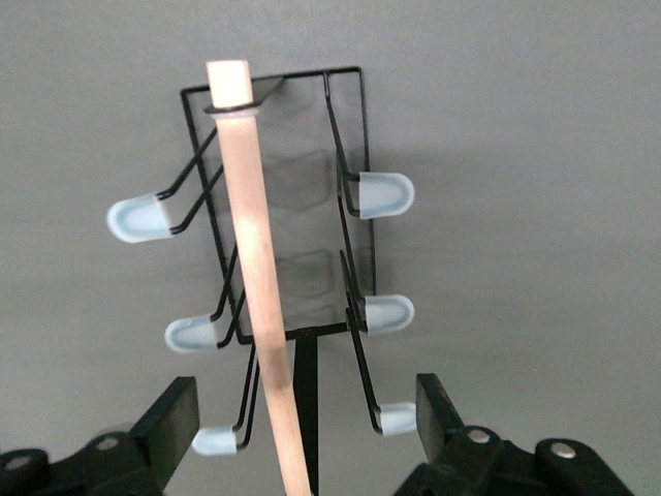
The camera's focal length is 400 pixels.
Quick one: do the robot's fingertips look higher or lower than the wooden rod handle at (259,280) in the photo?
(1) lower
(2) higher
(1)
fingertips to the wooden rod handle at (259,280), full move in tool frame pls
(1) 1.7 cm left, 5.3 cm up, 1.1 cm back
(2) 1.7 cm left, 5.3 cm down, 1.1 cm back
(1)
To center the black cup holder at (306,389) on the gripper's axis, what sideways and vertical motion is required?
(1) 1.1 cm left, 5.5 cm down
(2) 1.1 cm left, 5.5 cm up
(1)
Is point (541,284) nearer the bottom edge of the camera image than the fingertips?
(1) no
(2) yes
(1)
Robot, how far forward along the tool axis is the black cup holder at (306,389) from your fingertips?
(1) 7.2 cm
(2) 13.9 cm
(2)
